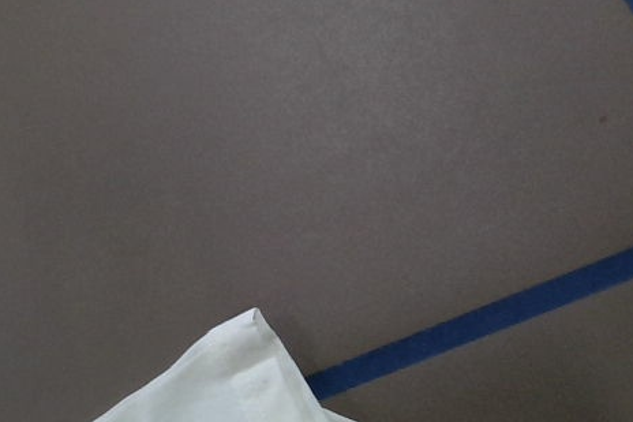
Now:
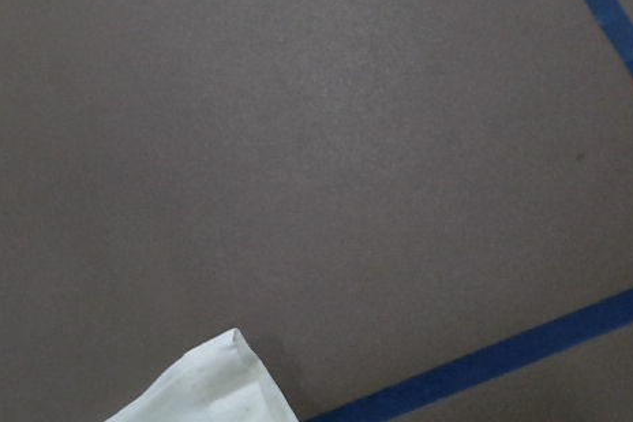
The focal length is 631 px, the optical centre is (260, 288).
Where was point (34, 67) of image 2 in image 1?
[93, 44]
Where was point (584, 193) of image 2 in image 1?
[606, 152]
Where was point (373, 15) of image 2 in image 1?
out of view
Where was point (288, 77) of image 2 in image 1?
[328, 49]
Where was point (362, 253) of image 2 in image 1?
[396, 210]
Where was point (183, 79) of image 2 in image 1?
[230, 53]
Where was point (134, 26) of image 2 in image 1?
[184, 5]
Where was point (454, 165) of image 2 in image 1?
[484, 129]
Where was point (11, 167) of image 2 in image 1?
[72, 135]
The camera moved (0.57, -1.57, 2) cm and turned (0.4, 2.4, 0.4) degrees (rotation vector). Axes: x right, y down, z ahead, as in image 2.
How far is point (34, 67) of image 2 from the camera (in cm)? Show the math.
Same point in image 1: (93, 44)
Lens distortion: small
Corrected for the turn = (93, 44) rotated by (-0.4, -2.4, -0.4) degrees = (63, 47)
Parallax in x = 63 - 34 = 29 px
Pixels from centre = 63 - 260 = -197 px
Depth = (focal length * move right - pixels from centre * move ahead) / parallax = (631 * 0.57 - (-197) * 2) / 29 = (359.67 - (-394)) / 29 = 753.67 / 29 = 26.0 cm
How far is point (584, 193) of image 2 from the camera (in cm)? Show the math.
Same point in image 1: (606, 152)
Lens distortion: small
Corrected for the turn = (606, 152) rotated by (-0.4, -2.4, -0.4) degrees = (571, 157)
Parallax in y = 157 - 193 = -36 px
Pixels from centre = 157 - 288 = -131 px
Depth = (focal length * move down - pixels from centre * move ahead) / parallax = (631 * (-1.57) - (-131) * 2) / (-36) = (-990.67 - (-262)) / (-36) = -728.67 / (-36) = 20.2 cm
